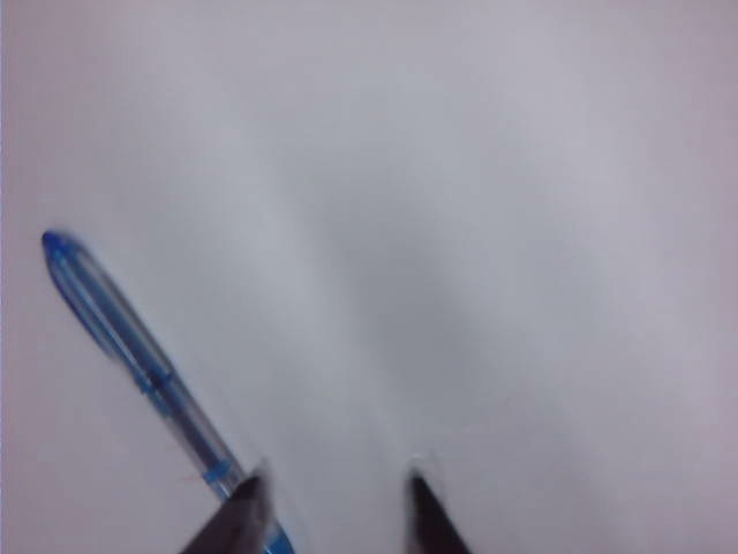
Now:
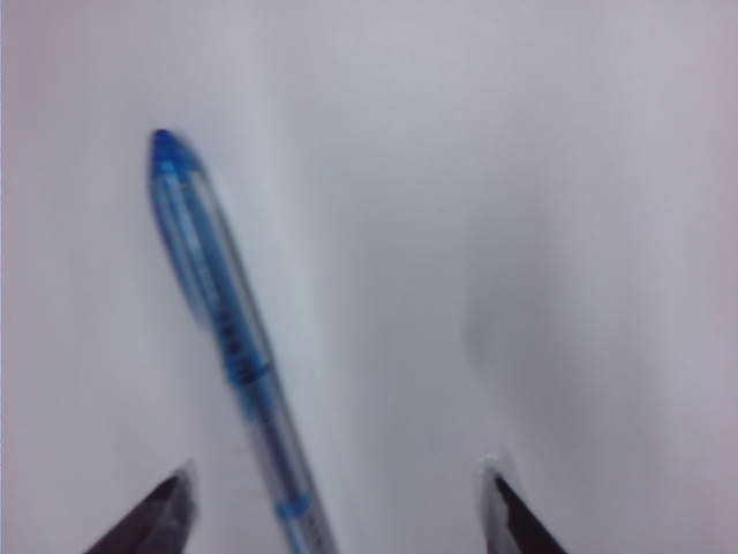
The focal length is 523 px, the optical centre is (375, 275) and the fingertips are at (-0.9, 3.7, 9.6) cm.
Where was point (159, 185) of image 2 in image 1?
[56, 268]
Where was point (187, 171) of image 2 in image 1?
[73, 254]
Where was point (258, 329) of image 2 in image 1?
[156, 349]
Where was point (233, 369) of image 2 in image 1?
[143, 382]
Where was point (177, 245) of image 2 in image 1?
[78, 305]
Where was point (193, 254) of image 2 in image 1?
[92, 309]
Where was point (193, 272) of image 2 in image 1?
[95, 322]
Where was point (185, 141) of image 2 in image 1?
[69, 236]
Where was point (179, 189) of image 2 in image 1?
[70, 269]
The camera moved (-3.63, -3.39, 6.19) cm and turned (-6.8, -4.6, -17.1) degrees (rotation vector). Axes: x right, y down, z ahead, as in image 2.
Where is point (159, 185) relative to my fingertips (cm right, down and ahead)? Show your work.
Match in image 1: (56, 268)
Lens distortion: small
With the camera's turn undone = (56, 268) rotated by (6.8, 4.6, 17.1) degrees = (130, 123)
Disparity in y = 123 - 185 = -62 px
Pixels from centre = 123 - 275 = -152 px
Depth = (focal length * move down - pixels from centre * move ahead) / disparity = (523 * (-3.39) - (-152) * 6.19) / (-62) = (-1772.97 - (-940.88)) / (-62) = -832.09 / (-62) = 13.4 cm
Right of the camera = (x - centre x) * depth / focal length = (159 - 375) * 13.4 / 523 = -5.5 cm
Down from the camera = (y - centre y) * depth / focal length = (185 - 275) * 13.4 / 523 = -2.3 cm
Offset = (right, down, depth) - fingertips = (-5.5, -2.3, 13.4) - (-0.9, 3.7, 9.6) = (-4.6, -6.0, 3.8) cm
Would closing now pinch that exact spot? no
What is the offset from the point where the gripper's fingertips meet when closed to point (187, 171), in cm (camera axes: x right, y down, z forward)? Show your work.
Match in image 1: (73, 254)
Lens distortion: small
With the camera's turn undone = (73, 254) rotated by (6.8, 4.6, 17.1) degrees = (148, 114)
Disparity in y = 114 - 171 = -57 px
Pixels from centre = 114 - 275 = -161 px
Depth = (focal length * move down - pixels from centre * move ahead) / disparity = (523 * (-3.39) - (-161) * 6.19) / (-57) = (-1772.97 - (-996.59)) / (-57) = -776.38 / (-57) = 13.6 cm
Right of the camera = (x - centre x) * depth / focal length = (187 - 375) * 13.6 / 523 = -4.9 cm
Down from the camera = (y - centre y) * depth / focal length = (171 - 275) * 13.6 / 523 = -2.7 cm
Offset = (right, down, depth) - fingertips = (-4.9, -2.7, 13.6) - (-0.9, 3.7, 9.6) = (-4.0, -6.4, 4.0) cm
Would closing now pinch that exact spot? no
